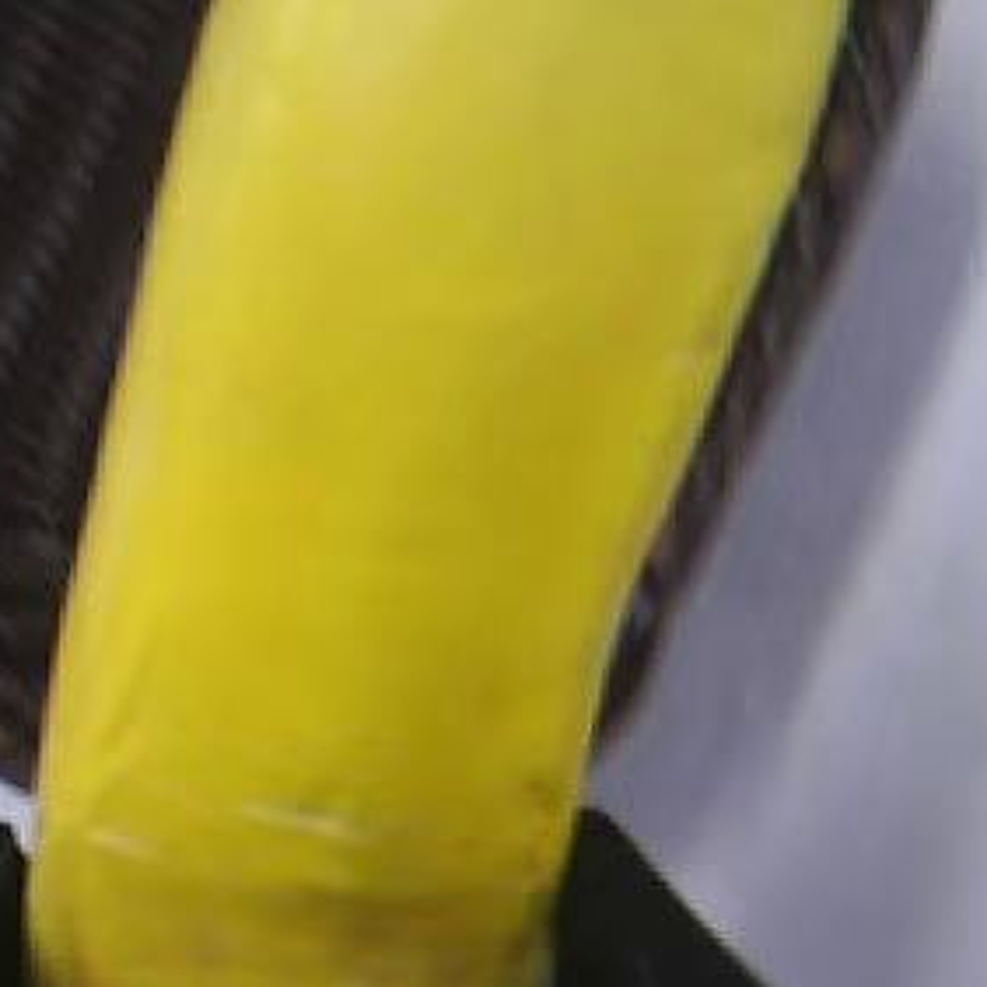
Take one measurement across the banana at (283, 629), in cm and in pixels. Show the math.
True size ≈ 2.9 cm
Edge pixels: (76, 589), (595, 690)
Size in the image = √((595 − 76)² + (690 − 589)²) = 529 px
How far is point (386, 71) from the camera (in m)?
0.08
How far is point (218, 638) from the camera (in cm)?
9.0
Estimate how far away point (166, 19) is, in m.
0.36
